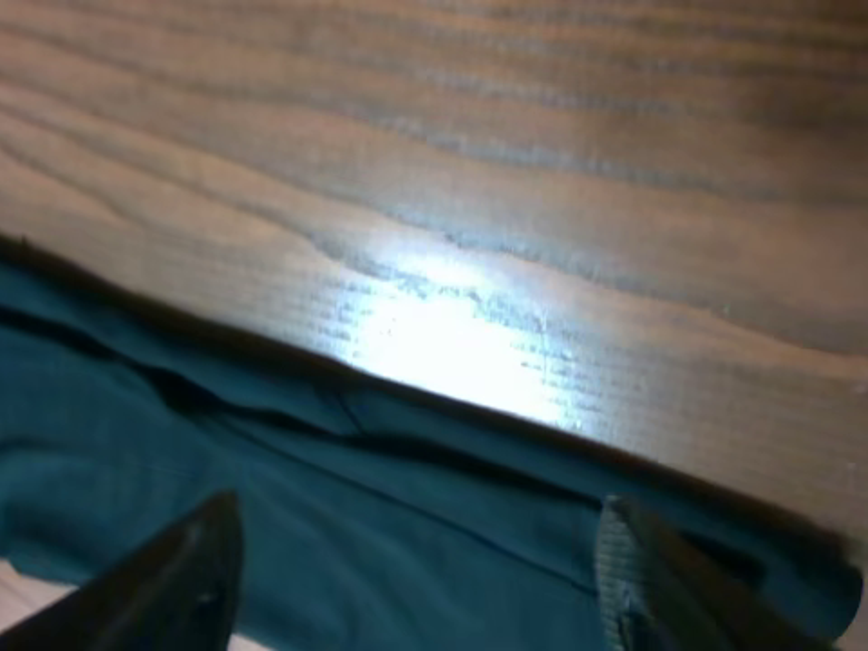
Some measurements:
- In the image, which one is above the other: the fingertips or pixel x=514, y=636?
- the fingertips
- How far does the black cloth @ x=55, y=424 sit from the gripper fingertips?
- 240 millimetres
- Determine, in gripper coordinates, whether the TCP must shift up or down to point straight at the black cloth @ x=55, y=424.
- down
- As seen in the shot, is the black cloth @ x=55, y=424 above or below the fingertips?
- above
